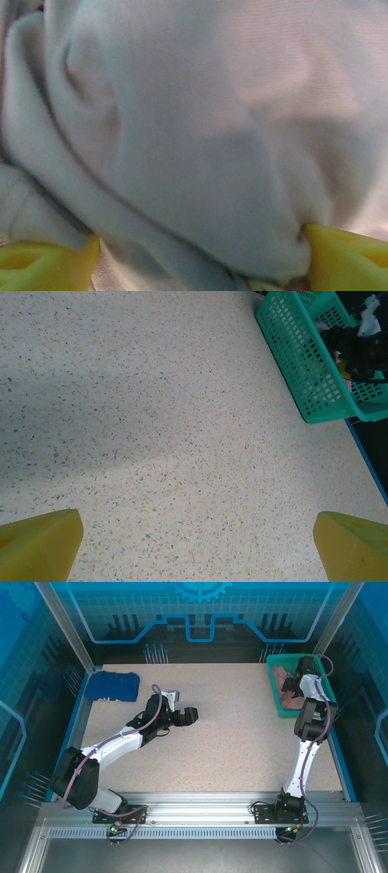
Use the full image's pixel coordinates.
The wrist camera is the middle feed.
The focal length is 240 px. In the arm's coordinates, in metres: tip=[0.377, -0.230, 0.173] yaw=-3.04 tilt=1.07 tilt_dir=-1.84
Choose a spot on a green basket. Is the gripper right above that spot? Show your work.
Green basket: pixel (303, 358)
Where the gripper would land: (101, 542)
Gap right in the image ≈ 0.295 m
Gap up in the image ≈ 0.328 m
Image right, in the arm's axes = (cos(yaw), sin(yaw)) = (cos(-3.04), sin(-3.04)) = (-0.995, -0.101)
Image up, in the arm's axes = (-sin(yaw), cos(yaw)) = (0.101, -0.995)
Move = gap right * image right + gap up * image up = 0.295 * (-0.995, -0.101) + 0.328 * (0.101, -0.995) = (-0.260, -0.356) m
Goal = tip + move = (0.377, -0.230) + (-0.260, -0.356) = (0.117, -0.586) m
Length of the move = sqrt((-0.260)^2 + (-0.356)^2) = 0.441 m
Lined up (within 0.02 m)? 0.441 >= 0.02, so no
